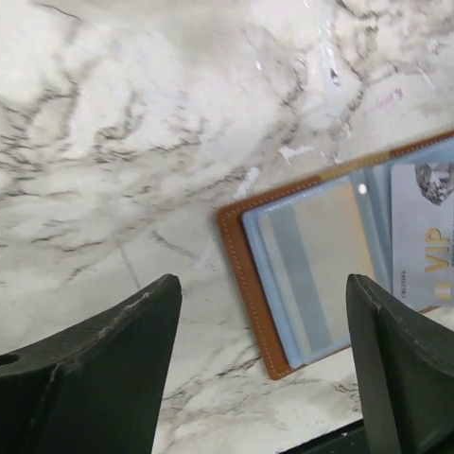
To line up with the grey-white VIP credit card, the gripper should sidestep right.
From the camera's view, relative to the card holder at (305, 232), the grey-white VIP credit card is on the right.
